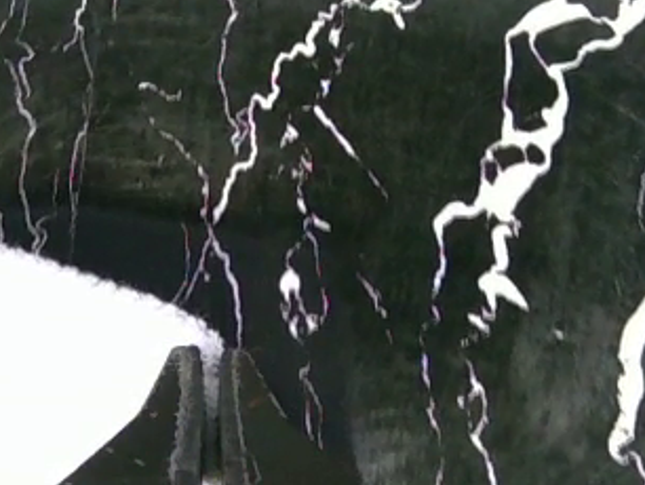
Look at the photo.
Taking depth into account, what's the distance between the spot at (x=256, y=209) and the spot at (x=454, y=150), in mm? Best guess: 57 mm.
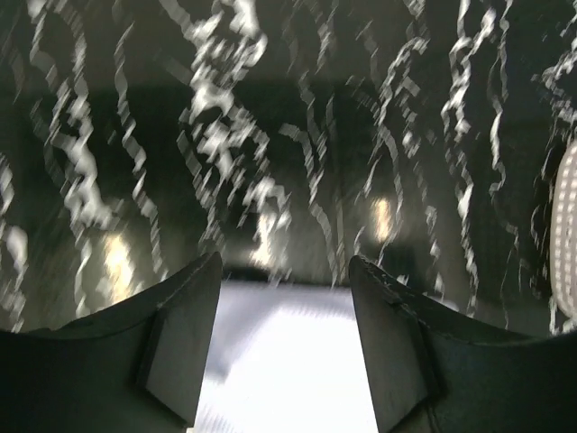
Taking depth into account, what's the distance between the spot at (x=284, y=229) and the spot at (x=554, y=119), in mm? Best guess: 289 mm.
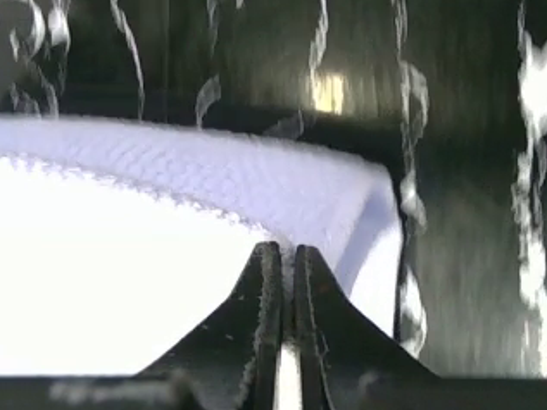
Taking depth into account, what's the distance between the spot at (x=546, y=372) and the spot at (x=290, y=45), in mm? Best guess: 129 mm.
